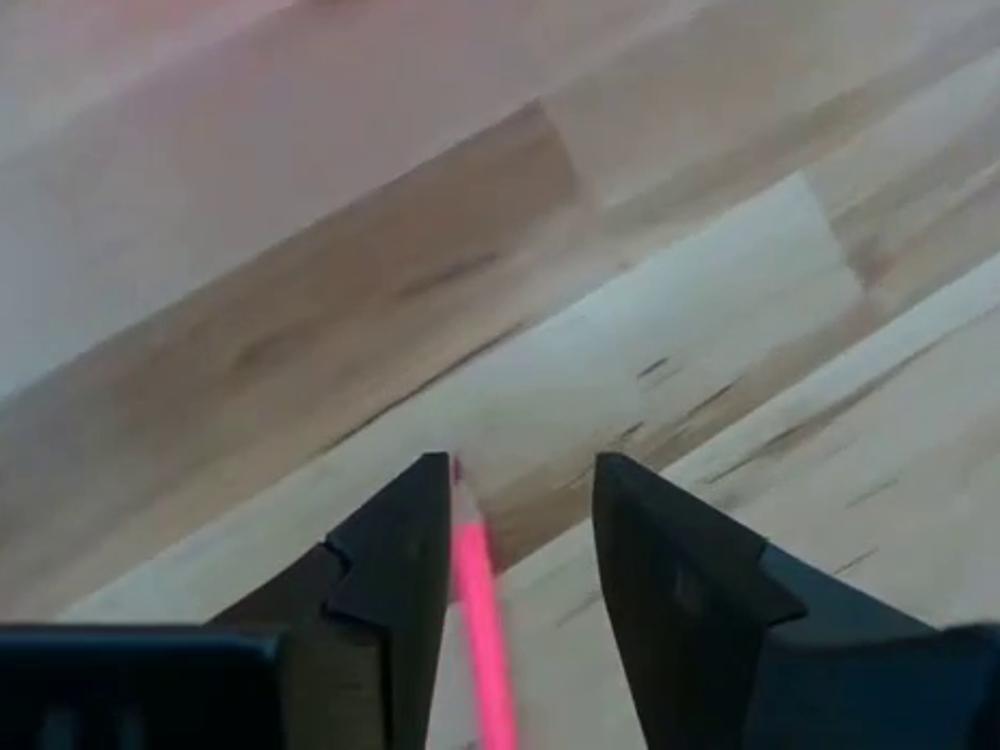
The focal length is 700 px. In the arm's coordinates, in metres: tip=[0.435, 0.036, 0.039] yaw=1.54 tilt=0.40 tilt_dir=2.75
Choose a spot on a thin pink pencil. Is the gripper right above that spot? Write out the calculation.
Thin pink pencil: pixel (471, 537)
Where the gripper would land: (482, 456)
Gap right in the picture: about -0.002 m
Gap up in the picture: about -0.018 m
Picture right, in the arm's axes = (cos(yaw), sin(yaw)) = (cos(1.54), sin(1.54)) = (0.031, 1.000)
Picture up, in the arm's axes = (-sin(yaw), cos(yaw)) = (-1.000, 0.031)
Move = gap right * picture right + gap up * picture up = -0.002 * (0.031, 1.000) + (-0.018) * (-1.000, 0.031) = (0.018, -0.003) m
New position = tip + move = (0.435, 0.036) + (0.018, -0.003) = (0.453, 0.033) m
Distance to move = sqrt(0.018^2 + (-0.003)^2) = 0.018 m
Lined up (within 0.02 m)? 0.018 < 0.02, so yes
